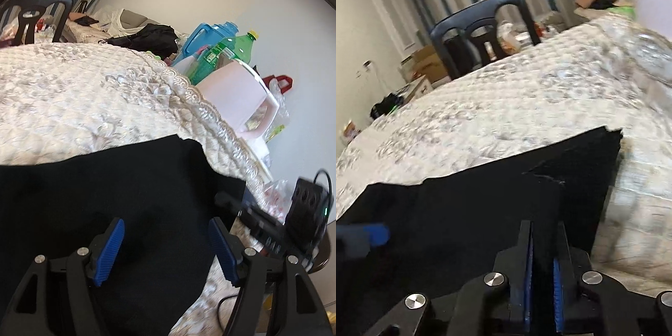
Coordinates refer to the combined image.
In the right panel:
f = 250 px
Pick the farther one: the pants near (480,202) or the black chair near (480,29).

black chair

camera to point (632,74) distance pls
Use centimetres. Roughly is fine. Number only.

23

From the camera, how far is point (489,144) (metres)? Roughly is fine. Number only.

0.30

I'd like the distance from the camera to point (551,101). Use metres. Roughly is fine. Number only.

0.31

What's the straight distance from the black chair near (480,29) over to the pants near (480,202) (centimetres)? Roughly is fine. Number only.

88

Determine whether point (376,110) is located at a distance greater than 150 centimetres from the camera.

Yes.

